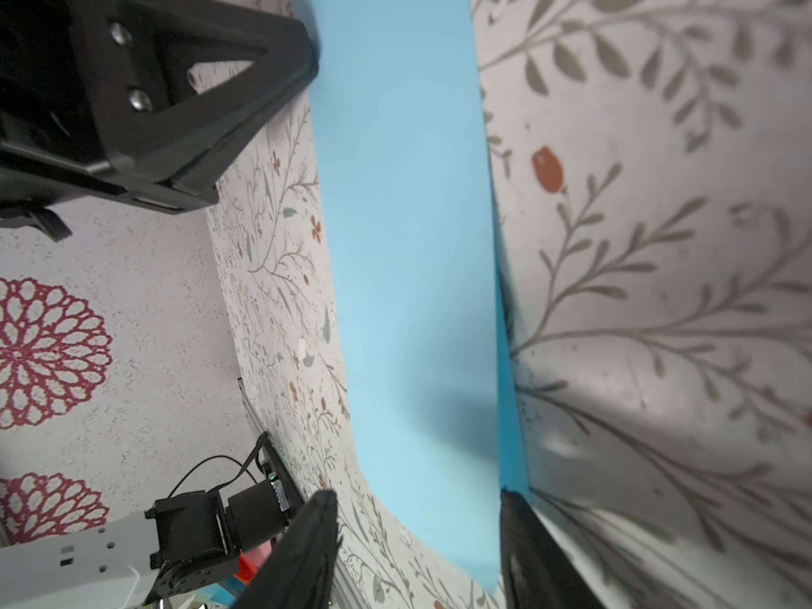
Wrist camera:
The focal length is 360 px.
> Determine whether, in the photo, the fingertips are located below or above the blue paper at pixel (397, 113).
below
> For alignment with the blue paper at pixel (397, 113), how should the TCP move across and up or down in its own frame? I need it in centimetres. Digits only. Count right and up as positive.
[-0.5, 8.9]
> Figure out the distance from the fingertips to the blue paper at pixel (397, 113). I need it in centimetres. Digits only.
10.8
